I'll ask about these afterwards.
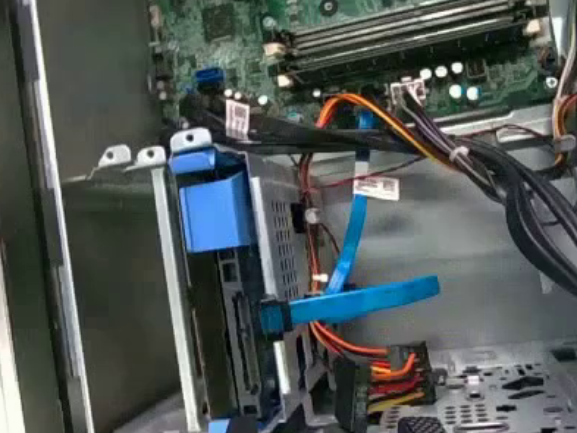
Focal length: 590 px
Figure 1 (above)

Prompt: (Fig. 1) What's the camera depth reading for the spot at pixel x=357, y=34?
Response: 35.1 cm

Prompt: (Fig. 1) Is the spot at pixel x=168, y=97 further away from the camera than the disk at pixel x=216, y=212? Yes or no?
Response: Yes

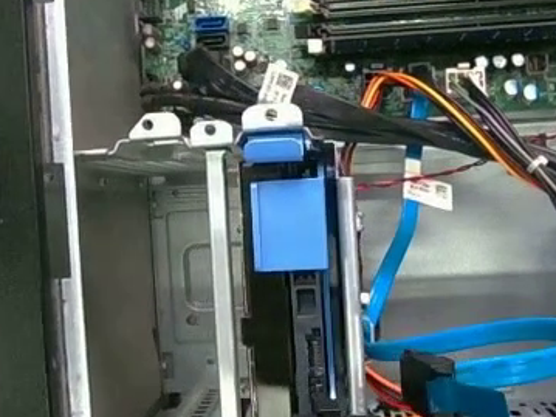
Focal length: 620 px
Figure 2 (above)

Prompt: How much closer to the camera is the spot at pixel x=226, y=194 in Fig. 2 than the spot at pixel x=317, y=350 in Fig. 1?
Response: 10.0 cm

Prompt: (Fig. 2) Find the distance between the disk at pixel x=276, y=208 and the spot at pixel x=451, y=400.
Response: 7.8 cm

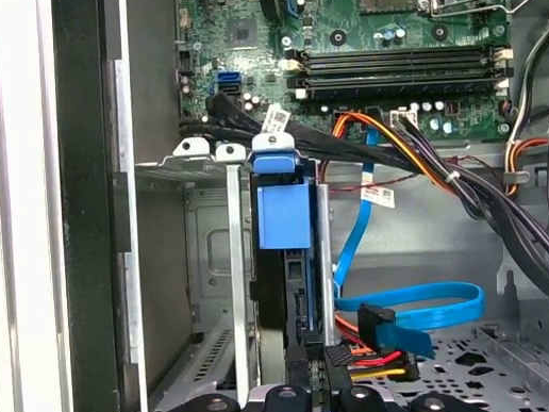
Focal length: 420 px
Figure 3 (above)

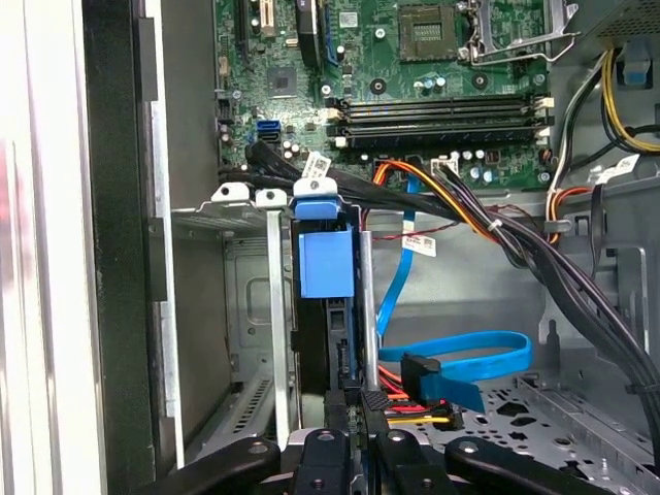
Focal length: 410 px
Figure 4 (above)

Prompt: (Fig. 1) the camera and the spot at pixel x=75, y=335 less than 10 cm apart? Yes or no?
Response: No

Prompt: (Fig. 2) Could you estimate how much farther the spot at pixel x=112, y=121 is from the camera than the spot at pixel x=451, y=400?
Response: 8.5 cm

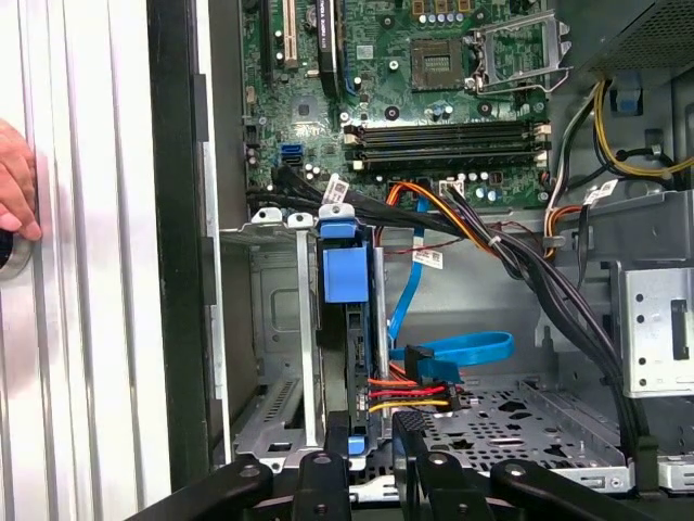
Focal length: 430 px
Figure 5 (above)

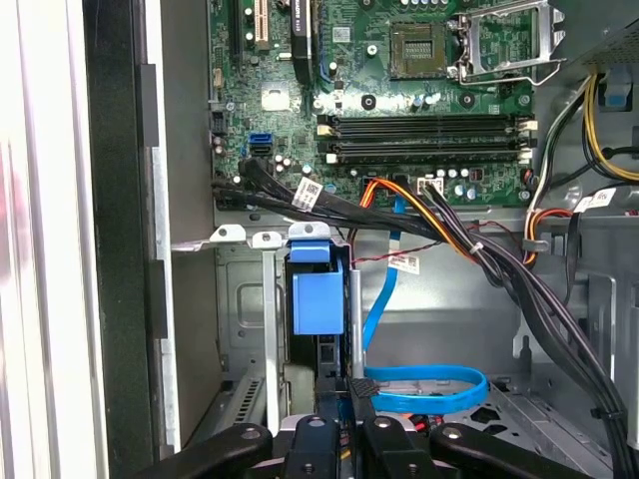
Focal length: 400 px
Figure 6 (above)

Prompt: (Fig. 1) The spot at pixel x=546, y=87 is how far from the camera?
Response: 33.1 cm

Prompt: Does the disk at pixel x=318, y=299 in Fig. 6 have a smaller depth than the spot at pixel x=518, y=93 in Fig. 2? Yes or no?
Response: Yes

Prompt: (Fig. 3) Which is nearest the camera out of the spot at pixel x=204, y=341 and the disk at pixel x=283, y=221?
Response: The disk at pixel x=283, y=221

